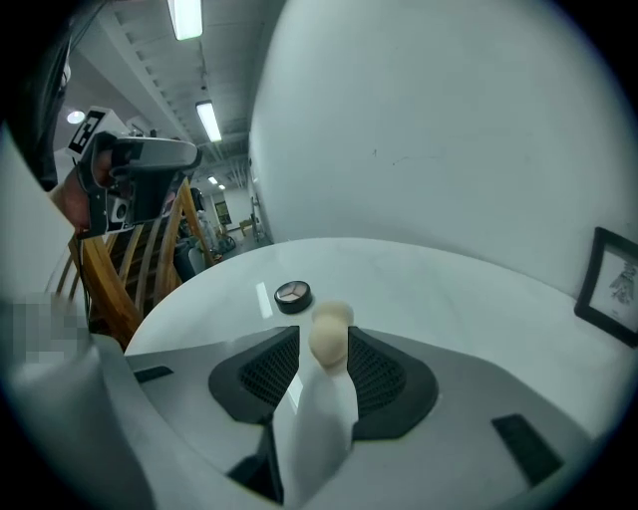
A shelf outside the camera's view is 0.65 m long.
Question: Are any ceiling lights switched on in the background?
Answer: Yes, several are lit.

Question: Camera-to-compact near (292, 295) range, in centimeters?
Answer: Approximately 18.1 centimetres

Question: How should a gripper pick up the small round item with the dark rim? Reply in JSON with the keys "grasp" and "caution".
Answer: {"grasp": "close the fingertips gently on opposite sides of the rim", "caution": "keep it level and avoid pressing on the top face"}

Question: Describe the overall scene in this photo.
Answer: A gripper with black, textured fingertips reaches over a rounded white table beside a plain pale wall. On the table are a small round item with a dark rim and a framed picture, with a beige object between the fingertips. To the left, a second handheld device and wooden slats can be seen, with a long room lit by ceiling lights behind them.

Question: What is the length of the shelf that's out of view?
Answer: The shelf is 0.65 m long.

